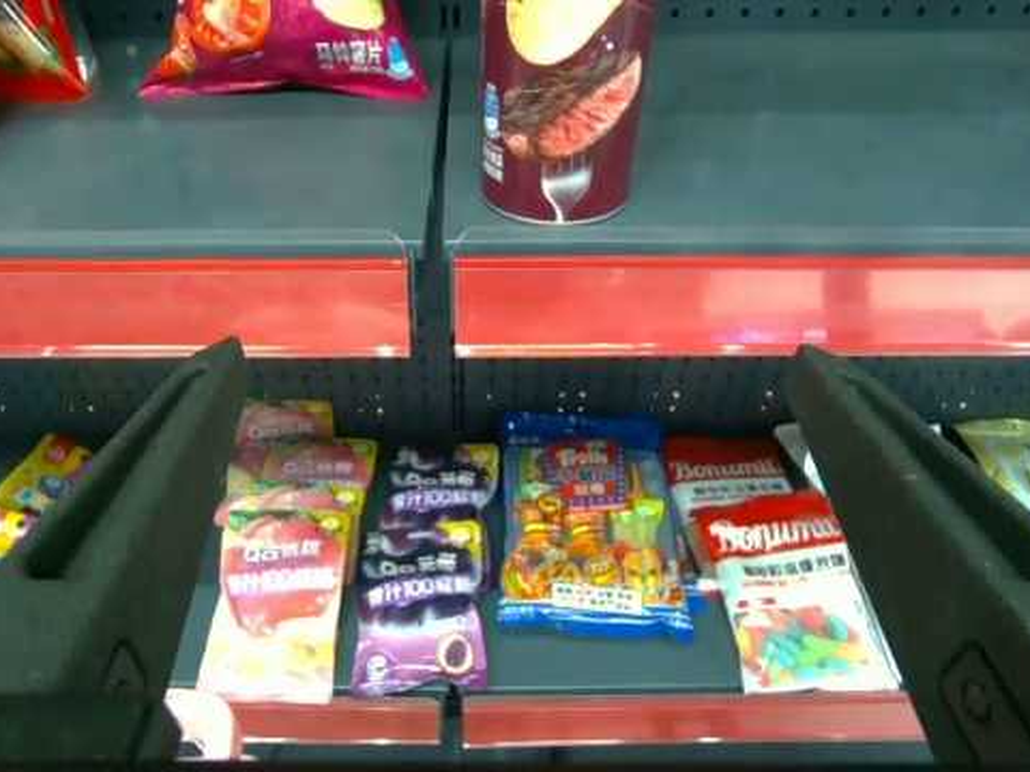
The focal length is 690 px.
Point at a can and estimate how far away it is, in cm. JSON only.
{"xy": [567, 46], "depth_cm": 23.9}
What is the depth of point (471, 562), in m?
0.624
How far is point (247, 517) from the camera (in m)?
0.631
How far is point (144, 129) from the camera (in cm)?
37.0
